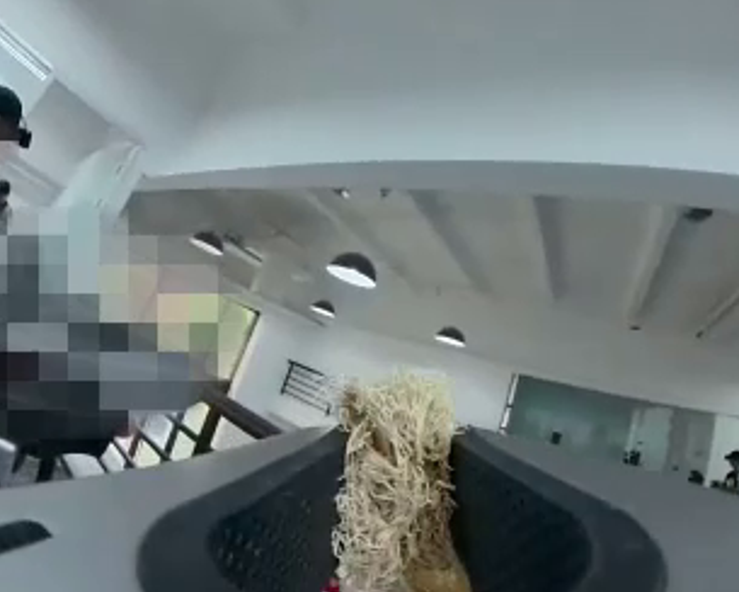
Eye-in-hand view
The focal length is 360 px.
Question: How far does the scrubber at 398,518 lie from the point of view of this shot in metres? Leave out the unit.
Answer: 0.10

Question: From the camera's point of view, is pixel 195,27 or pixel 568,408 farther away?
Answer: pixel 568,408

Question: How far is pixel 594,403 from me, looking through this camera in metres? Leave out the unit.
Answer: 3.43

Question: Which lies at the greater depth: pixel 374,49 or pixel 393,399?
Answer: pixel 374,49

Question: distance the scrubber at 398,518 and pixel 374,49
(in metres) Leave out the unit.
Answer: 1.84

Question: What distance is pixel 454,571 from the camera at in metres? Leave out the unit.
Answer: 0.11

